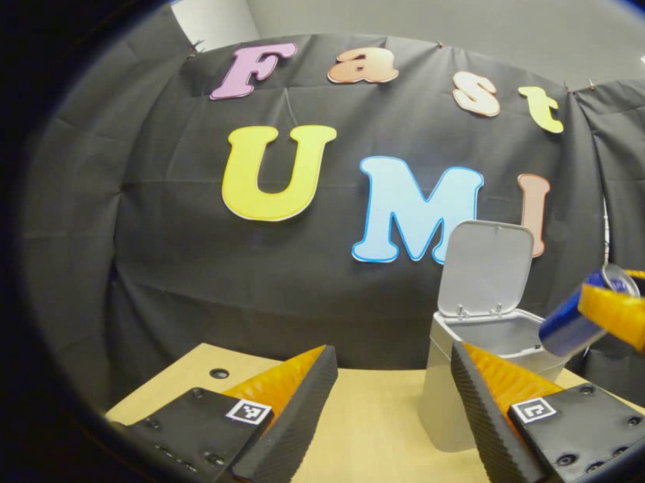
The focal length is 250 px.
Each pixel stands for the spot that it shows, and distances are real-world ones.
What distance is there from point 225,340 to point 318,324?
1.149 ft

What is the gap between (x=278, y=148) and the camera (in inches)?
28.79

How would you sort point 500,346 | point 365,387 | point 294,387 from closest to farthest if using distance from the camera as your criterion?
point 294,387 < point 500,346 < point 365,387

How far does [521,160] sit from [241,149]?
97.4 cm

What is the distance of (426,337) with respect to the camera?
0.685 meters

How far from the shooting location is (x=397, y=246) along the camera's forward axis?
68.8 cm

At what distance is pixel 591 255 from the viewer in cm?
58.7

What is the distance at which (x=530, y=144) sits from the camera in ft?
2.099

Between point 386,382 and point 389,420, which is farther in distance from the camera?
point 386,382

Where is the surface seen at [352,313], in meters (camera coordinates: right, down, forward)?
(0.080, 0.243, 0.710)

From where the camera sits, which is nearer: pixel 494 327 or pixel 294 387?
pixel 294 387

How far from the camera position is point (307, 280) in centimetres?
72.4

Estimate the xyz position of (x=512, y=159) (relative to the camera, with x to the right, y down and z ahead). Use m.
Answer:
(0.648, -0.346, 0.651)

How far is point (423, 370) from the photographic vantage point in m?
0.662

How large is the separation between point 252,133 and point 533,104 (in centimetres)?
114.0

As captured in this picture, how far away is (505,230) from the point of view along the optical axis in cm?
41.1

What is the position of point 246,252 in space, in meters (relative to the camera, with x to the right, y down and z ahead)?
(-0.235, 0.038, 0.738)

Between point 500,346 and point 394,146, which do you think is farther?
point 394,146

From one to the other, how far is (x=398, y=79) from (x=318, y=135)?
38.9cm

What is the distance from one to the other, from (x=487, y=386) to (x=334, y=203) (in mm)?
671

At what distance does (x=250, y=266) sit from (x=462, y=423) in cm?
68.8

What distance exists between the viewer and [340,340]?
2.356 ft

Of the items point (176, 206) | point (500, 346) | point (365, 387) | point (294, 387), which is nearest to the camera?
point (294, 387)
